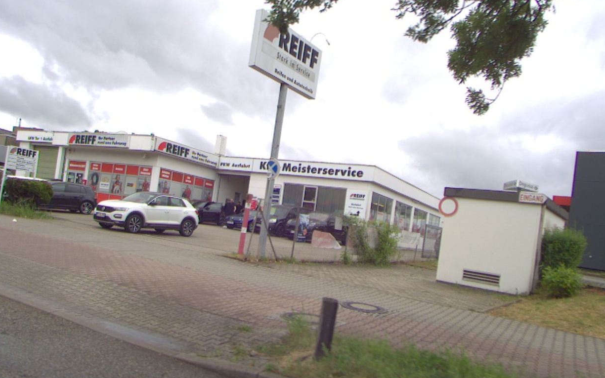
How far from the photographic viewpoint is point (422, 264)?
2102 cm

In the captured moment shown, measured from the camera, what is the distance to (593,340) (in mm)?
8458

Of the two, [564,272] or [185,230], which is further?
[185,230]

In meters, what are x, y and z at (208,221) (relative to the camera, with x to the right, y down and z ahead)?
(-5.77, 1.92, 29.52)

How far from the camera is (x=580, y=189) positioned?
75.5 feet

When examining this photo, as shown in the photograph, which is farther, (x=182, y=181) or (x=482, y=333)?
(x=182, y=181)

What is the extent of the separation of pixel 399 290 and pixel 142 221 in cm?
986

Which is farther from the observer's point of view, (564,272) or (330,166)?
(330,166)

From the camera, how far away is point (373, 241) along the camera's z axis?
1803cm

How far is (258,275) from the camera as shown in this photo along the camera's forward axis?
10635mm

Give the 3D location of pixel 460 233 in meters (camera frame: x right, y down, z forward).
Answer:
(4.58, 1.27, 14.50)

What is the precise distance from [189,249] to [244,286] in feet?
16.7

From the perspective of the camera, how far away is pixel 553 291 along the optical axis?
1252cm

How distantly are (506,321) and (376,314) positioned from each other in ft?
9.06

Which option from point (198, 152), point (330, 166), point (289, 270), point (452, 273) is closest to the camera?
point (289, 270)

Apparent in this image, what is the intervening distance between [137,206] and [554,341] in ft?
44.3

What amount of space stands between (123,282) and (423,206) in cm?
3450

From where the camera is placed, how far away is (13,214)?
1732cm

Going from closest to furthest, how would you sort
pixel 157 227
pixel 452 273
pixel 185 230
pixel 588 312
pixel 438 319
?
pixel 438 319 < pixel 588 312 < pixel 452 273 < pixel 157 227 < pixel 185 230

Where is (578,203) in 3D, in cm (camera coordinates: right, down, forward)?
(1248, 67, 2297)

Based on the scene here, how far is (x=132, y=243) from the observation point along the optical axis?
44.7 feet

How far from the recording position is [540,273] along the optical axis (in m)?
14.0

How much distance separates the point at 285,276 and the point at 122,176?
23.2 metres
